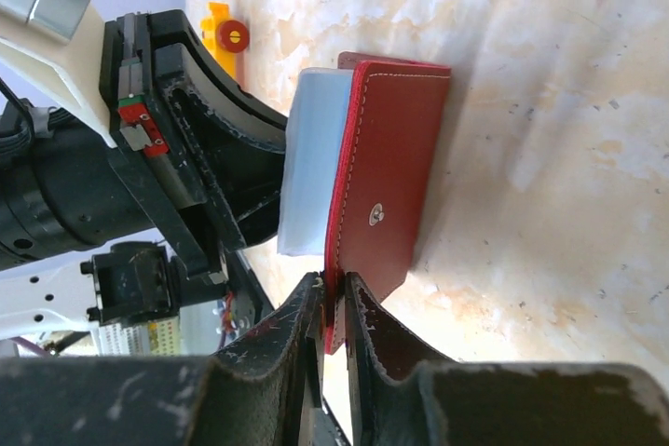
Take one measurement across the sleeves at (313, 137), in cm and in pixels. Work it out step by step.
True size ≈ 7.1 cm
Edge pixels: (294, 255), (325, 69)
Size in the image = √((325 - 294)² + (255 - 69)²) = 189 px
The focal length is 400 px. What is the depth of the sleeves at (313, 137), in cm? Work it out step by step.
Depth = focal length · true size / size in the image = 400 · 7.1 / 189 = 15.0 cm
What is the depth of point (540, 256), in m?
0.15
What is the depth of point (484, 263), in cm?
17.2
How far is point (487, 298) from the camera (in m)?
0.17
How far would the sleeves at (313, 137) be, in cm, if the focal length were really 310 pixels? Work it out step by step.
Depth = focal length · true size / size in the image = 310 · 7.1 / 189 = 11.6 cm
